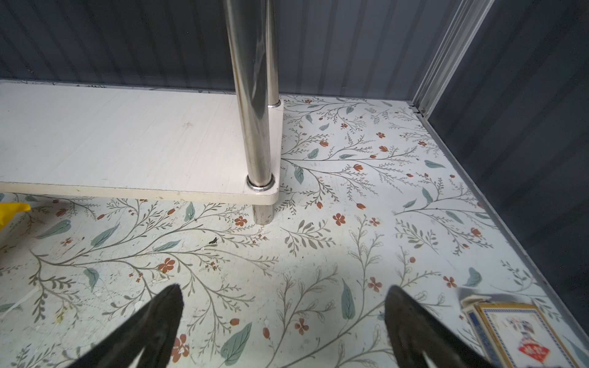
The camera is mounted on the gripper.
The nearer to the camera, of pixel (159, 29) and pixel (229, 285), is pixel (229, 285).
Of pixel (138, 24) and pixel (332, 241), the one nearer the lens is pixel (332, 241).
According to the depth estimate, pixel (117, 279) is 0.214 m from the camera.
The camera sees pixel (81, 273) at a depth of 0.216 m.
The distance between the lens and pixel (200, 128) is 0.279 m.
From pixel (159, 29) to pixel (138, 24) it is 0.041 m.
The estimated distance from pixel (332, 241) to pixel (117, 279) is 0.237 m.
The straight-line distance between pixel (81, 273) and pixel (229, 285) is 0.156 m.
